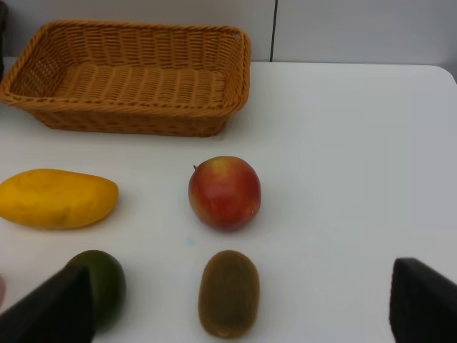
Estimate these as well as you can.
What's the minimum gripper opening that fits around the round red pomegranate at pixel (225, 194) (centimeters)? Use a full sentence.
A gripper closing on the round red pomegranate at pixel (225, 194) needs an opening of about 7.3 cm.
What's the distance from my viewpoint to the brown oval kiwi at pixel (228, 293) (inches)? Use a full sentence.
The brown oval kiwi at pixel (228, 293) is at a depth of 14.5 in.
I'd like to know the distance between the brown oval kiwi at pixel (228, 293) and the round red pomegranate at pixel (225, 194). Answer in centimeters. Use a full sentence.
From the brown oval kiwi at pixel (228, 293) to the round red pomegranate at pixel (225, 194) it is 9.4 cm.
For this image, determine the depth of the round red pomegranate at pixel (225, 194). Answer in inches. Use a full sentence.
The camera sees the round red pomegranate at pixel (225, 194) at a depth of 16.3 in.
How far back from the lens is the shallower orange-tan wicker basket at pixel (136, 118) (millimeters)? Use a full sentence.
The estimated depth of the shallower orange-tan wicker basket at pixel (136, 118) from the camera is 523 mm.
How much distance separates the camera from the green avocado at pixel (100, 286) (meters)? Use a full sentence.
Relative to the camera, the green avocado at pixel (100, 286) sits at a depth of 0.367 m.
